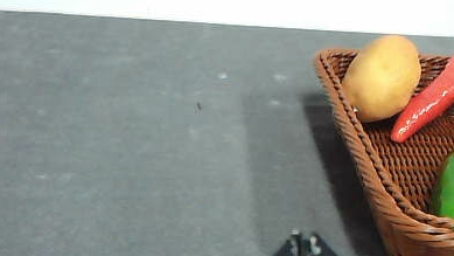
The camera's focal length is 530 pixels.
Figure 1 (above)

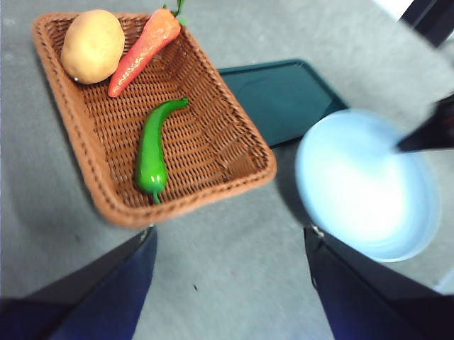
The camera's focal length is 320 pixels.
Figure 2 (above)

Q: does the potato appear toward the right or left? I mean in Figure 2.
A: left
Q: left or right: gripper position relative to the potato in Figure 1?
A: left
